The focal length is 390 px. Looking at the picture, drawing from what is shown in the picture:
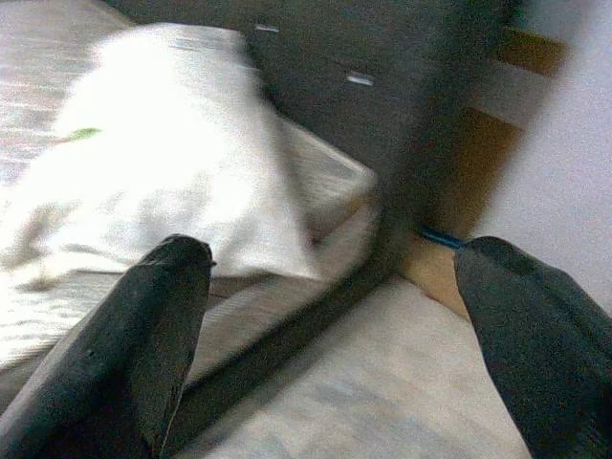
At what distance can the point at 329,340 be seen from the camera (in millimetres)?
952

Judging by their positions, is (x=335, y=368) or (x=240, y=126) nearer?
(x=240, y=126)

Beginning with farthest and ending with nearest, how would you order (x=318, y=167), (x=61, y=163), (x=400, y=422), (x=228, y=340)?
(x=400, y=422), (x=318, y=167), (x=228, y=340), (x=61, y=163)

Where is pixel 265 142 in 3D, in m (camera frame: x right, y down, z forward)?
(-0.057, -0.119, 0.538)

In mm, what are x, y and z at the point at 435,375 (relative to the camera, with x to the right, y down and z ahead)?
(302, 342, 908)

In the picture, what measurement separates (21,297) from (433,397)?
802 millimetres

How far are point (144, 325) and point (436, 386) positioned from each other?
0.953m

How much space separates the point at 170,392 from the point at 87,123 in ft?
1.896

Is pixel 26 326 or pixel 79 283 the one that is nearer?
pixel 26 326

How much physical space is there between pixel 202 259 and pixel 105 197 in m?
0.447

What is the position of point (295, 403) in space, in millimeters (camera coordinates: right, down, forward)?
(-24, 377, 843)

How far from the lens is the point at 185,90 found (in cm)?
57.3

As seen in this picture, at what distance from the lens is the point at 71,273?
0.496 meters

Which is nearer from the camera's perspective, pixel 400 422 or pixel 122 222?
pixel 122 222

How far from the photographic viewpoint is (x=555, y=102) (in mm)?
853

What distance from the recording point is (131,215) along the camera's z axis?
479 millimetres

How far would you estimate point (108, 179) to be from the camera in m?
0.478

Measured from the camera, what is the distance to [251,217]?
19.78 inches

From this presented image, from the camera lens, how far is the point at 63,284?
0.491 meters

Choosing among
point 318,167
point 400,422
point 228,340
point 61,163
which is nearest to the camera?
point 61,163

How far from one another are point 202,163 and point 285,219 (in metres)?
0.128

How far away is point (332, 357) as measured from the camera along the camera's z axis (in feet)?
3.023

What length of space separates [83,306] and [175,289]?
0.475 metres
